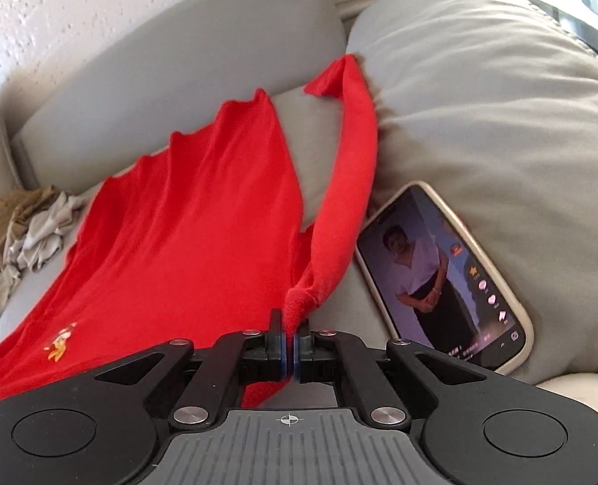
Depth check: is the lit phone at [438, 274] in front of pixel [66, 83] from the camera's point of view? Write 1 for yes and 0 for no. 1
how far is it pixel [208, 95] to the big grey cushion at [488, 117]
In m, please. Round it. Around 0.51 metres
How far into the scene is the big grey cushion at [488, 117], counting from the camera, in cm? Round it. Around 23 centimetres
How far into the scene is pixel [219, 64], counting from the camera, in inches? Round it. Around 21 inches
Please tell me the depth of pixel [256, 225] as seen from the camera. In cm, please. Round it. Around 34 centimetres
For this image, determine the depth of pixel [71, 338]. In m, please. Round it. Around 0.29 metres
